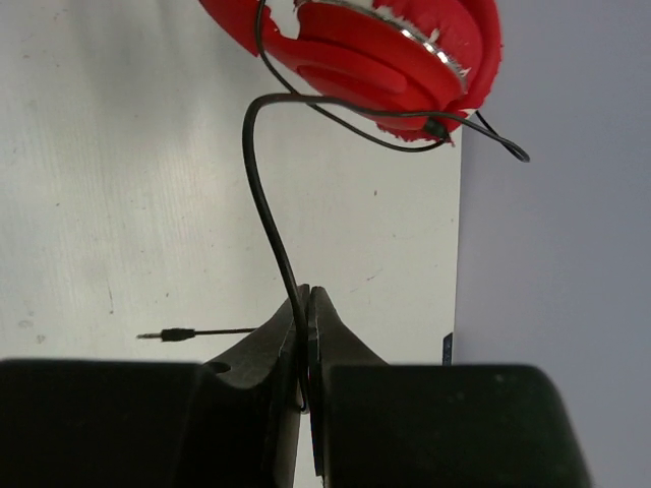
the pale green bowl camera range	can't see any pale green bowl
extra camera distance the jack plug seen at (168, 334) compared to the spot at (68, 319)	0.06 m
